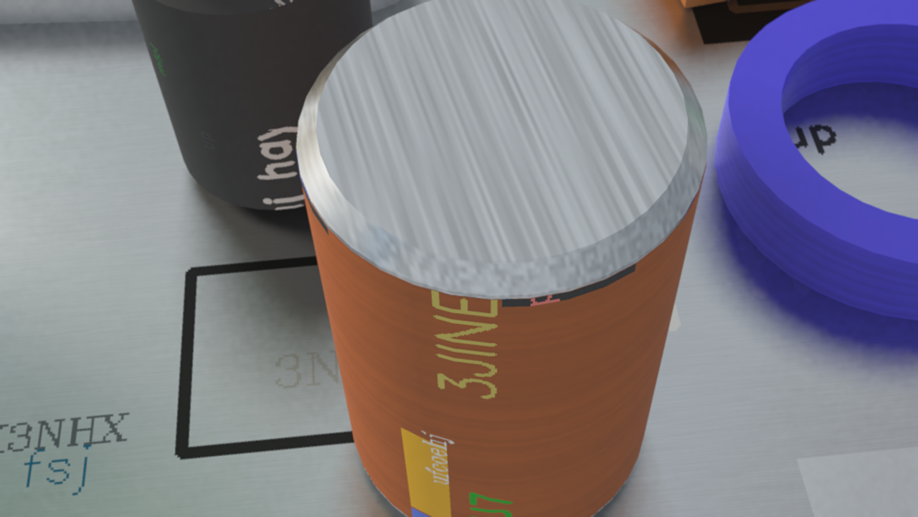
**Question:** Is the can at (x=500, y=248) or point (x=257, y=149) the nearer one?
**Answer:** the can at (x=500, y=248)

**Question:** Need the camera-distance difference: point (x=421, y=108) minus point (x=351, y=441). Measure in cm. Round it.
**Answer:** Looks like -8 cm.

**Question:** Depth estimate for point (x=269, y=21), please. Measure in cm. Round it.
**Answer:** Roughly 27 cm from the viewpoint.

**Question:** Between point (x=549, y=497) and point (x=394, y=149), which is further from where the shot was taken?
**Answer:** Point (x=549, y=497) is further away.

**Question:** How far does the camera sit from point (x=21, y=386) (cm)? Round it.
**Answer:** It's roughly 30 cm from the lens.

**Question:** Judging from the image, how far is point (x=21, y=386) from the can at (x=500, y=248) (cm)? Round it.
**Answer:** It's about 17 cm.

